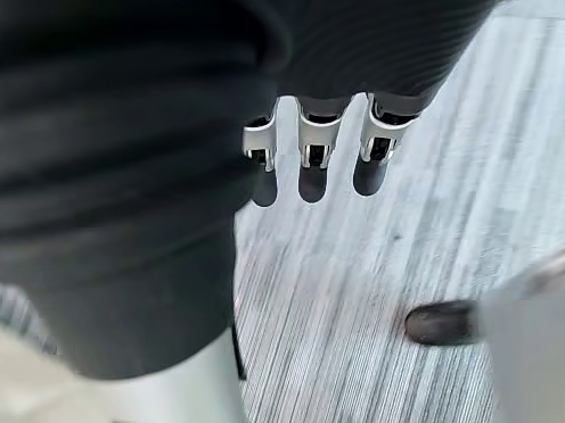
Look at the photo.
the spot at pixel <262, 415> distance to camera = 0.590 metres
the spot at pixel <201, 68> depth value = 0.050 metres
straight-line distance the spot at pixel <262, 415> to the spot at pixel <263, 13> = 0.664 metres
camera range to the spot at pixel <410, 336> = 0.524 metres
